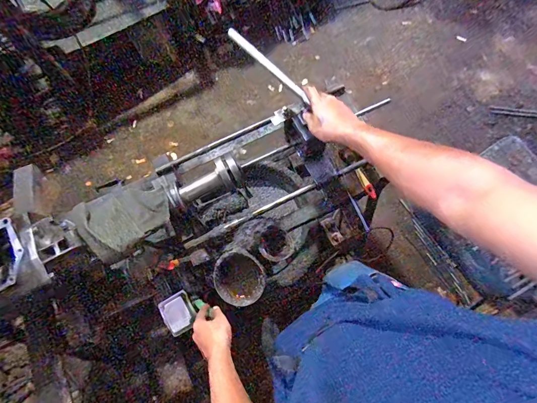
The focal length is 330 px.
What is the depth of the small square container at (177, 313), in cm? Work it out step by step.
Edge pixels: (169, 297), (187, 330)
Real size ≈ 9.1 cm
Size in pixels = √((187 - 169)² + (330 - 297)²) = 38 px
Distance from the camera = focal length × real size / size in pixels = 330 × 9.1 / 38 = 79.0 cm
